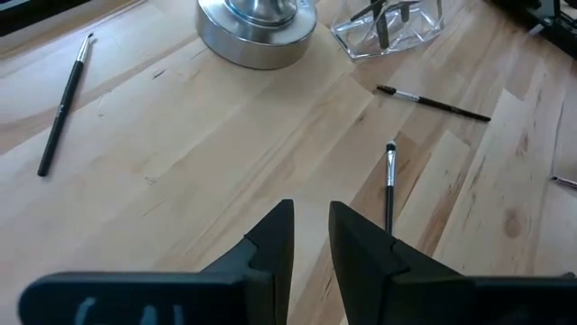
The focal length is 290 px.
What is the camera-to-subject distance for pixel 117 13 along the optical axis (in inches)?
11.31

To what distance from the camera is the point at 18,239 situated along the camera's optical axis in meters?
0.189

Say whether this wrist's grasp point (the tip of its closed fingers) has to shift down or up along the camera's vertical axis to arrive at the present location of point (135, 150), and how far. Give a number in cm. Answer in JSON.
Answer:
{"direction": "up", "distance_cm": 3.1}

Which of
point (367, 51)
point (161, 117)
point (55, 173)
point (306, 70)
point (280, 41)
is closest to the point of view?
point (55, 173)

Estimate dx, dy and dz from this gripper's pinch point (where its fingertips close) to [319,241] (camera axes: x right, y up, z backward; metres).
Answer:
(0.014, -0.044, -0.133)

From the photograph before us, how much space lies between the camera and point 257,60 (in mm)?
291

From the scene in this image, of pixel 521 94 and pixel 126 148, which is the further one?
pixel 521 94

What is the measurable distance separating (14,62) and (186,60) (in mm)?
134

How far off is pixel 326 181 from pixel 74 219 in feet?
0.648

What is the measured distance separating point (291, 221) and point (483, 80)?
434 millimetres

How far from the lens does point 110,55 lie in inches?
10.43

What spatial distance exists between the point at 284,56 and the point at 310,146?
0.327ft

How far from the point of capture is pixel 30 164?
209 mm

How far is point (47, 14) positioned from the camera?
0.868 ft

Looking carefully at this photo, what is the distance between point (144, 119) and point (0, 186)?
0.104 metres

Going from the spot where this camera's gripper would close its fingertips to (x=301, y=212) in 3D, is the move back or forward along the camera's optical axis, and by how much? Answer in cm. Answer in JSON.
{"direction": "forward", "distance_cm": 13.9}

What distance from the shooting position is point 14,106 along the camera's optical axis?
0.224 m

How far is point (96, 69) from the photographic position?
0.256 m

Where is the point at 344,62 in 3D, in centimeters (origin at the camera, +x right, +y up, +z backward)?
(6.4, 12.0, -34.3)

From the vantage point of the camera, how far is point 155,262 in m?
0.204

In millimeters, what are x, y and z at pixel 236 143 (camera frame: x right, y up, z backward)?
(-48, 19, -261)

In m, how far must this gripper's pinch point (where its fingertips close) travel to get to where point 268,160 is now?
0.157

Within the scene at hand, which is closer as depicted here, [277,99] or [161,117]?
[161,117]

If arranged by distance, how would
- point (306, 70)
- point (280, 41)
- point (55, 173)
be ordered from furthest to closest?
point (306, 70)
point (280, 41)
point (55, 173)

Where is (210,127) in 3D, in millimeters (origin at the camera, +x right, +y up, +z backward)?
(-72, 33, -261)

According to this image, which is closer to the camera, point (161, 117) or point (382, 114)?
point (161, 117)

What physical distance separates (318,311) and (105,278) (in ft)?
0.698
